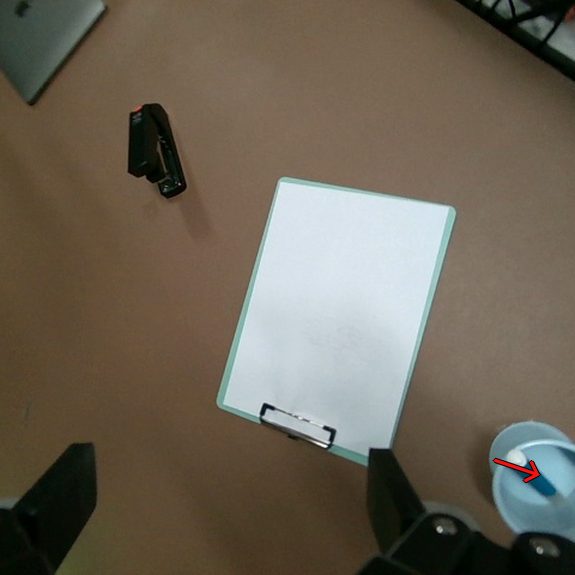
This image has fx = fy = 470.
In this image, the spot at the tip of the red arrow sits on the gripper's right.
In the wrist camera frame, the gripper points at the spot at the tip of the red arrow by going down.
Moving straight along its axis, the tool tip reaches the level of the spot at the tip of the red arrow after 22.0 cm.
